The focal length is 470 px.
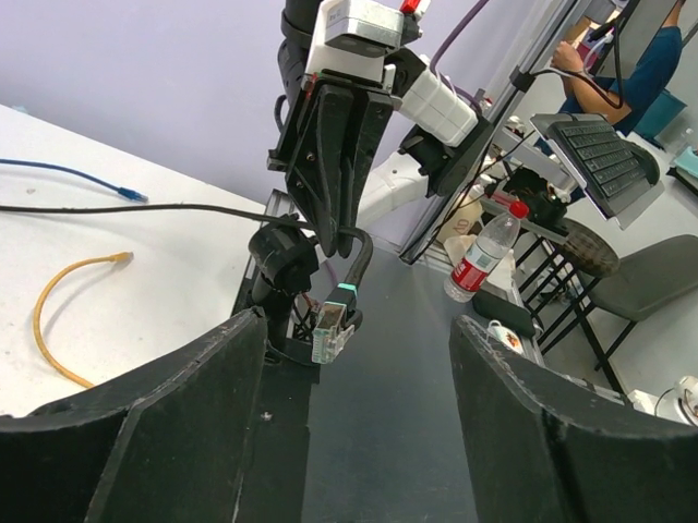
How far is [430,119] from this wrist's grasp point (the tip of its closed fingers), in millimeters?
454

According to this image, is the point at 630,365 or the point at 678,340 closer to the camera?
the point at 678,340

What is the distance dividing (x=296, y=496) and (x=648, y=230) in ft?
9.08

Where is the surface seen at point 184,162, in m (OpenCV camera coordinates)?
(-0.306, -0.184, 0.899)

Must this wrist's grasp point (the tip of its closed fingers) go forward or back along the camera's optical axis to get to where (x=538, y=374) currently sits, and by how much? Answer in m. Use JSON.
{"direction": "back", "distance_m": 0.057}

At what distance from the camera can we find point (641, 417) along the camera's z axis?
6.9 cm

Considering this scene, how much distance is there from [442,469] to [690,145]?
2.81m

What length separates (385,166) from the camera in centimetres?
65.3

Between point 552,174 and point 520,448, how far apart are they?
836 millimetres

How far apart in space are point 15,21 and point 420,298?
801 mm

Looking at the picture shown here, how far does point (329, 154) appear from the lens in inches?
13.66

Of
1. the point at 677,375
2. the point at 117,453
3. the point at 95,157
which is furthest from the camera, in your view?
the point at 677,375

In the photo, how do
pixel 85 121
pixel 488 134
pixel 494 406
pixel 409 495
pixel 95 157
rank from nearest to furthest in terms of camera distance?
pixel 494 406, pixel 409 495, pixel 488 134, pixel 95 157, pixel 85 121

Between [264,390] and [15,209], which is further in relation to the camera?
[15,209]

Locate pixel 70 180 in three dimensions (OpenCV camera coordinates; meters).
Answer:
(-0.421, -0.123, 0.731)

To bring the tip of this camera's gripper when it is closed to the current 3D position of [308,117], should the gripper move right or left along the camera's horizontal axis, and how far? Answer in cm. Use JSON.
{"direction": "left", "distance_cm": 3.2}

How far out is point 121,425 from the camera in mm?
70

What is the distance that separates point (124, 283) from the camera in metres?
0.64

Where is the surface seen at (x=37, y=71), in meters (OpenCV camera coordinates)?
(-0.514, -0.315, 0.802)

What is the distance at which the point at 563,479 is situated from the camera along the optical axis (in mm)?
59

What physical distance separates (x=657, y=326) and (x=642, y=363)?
203 millimetres

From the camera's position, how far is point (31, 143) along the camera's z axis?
2.471 feet

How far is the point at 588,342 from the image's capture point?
2.62m

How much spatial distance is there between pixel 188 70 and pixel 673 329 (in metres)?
2.43

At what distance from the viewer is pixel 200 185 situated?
0.85 meters

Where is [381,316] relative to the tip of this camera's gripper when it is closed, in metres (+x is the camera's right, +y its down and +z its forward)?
(0.054, 0.075, 0.653)

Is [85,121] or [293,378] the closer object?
[293,378]
